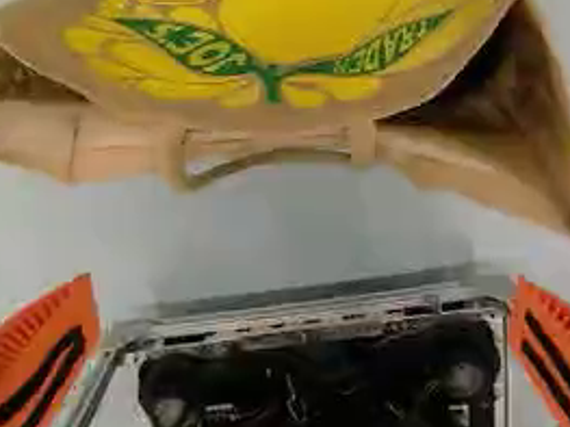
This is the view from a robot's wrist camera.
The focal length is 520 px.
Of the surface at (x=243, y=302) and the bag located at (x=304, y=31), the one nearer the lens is the bag located at (x=304, y=31).
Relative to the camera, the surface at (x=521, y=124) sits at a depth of four hundred ninety-five millimetres.
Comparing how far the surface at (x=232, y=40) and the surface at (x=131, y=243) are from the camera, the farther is the surface at (x=131, y=243).
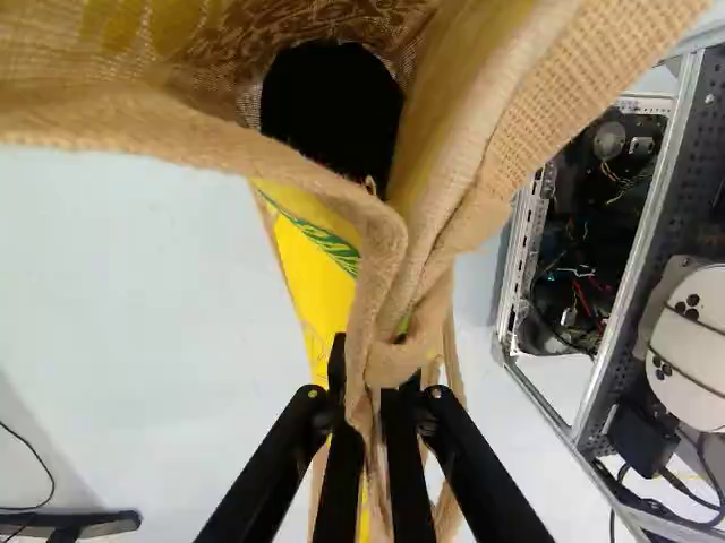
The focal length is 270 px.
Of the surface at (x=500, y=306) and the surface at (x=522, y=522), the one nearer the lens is the surface at (x=522, y=522).
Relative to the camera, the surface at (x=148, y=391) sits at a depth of six hundred sixty-seven millimetres.
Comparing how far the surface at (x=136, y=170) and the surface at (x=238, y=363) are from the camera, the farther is the surface at (x=238, y=363).
